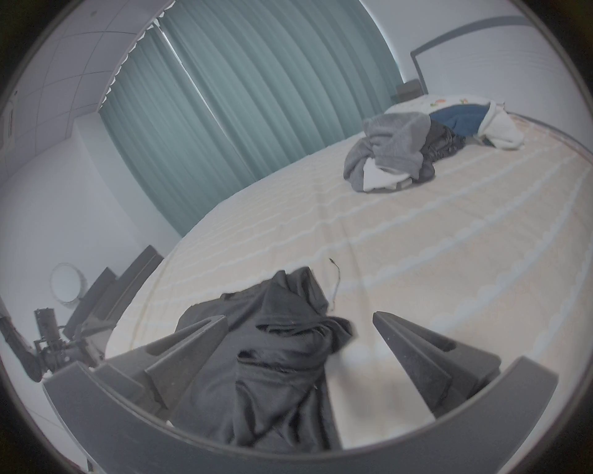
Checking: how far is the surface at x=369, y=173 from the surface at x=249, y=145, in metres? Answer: About 1.5 m.
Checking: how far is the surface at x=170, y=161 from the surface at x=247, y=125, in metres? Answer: About 1.1 m.
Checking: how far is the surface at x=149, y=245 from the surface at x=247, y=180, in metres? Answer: About 1.7 m.
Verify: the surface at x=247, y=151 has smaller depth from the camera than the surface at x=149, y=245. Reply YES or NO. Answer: YES.
